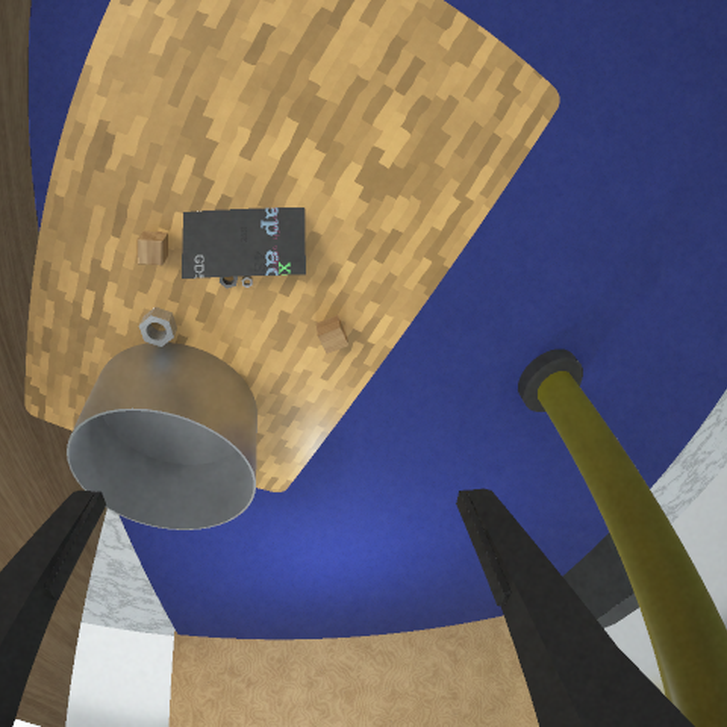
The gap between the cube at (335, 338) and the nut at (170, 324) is 0.14 meters.
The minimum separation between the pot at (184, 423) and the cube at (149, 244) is 0.10 meters.
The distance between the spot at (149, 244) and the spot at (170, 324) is 0.09 meters.
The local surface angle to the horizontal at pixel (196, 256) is 35°.
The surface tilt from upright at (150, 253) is 90°.
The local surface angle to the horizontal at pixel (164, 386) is 89°.
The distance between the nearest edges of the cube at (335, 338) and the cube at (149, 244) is 0.16 meters.
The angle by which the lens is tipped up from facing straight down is 39°.
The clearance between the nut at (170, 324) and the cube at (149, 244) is 0.06 meters.
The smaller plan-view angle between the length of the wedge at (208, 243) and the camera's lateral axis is 5°.
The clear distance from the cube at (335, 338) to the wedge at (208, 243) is 0.07 meters.
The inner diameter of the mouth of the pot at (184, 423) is 0.20 meters.
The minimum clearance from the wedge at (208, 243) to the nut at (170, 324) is 0.06 meters.
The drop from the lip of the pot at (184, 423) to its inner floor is 0.10 meters.
